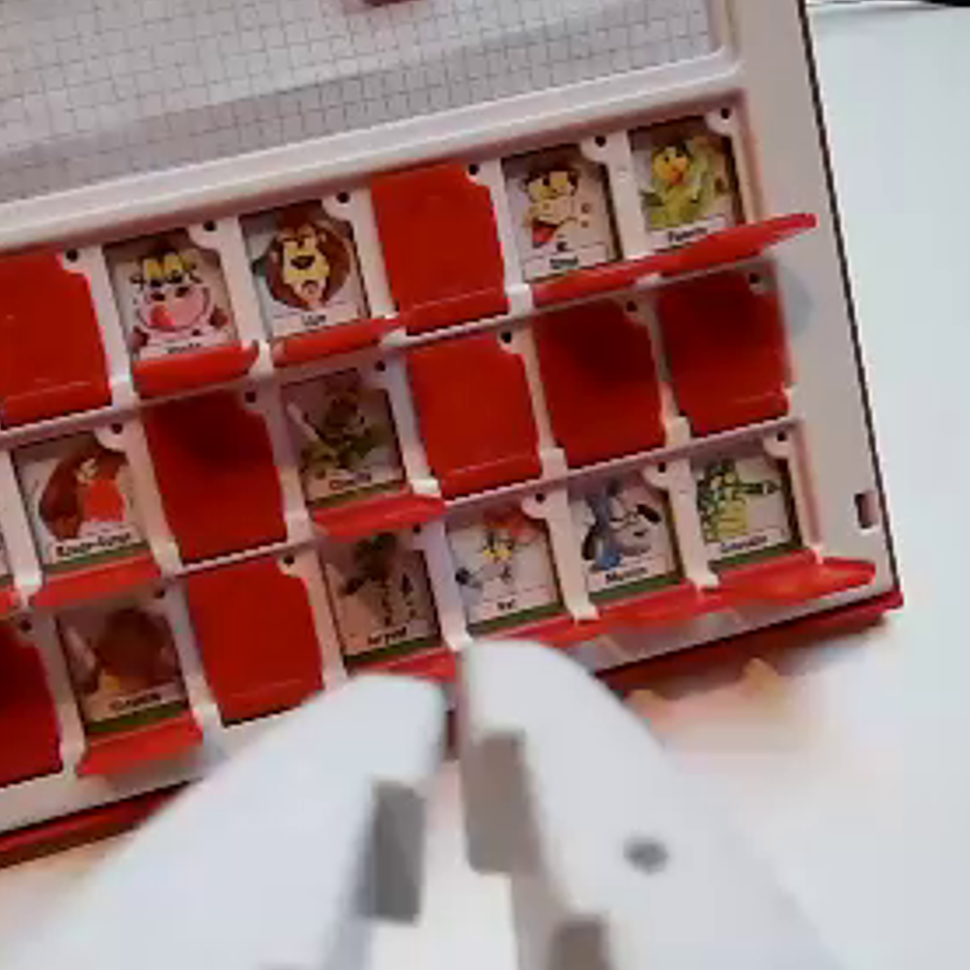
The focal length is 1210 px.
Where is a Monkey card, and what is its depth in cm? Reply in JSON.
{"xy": [302, 246], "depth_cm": 27.8}
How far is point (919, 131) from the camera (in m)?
0.432
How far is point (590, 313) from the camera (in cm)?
28.4
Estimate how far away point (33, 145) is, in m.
0.263
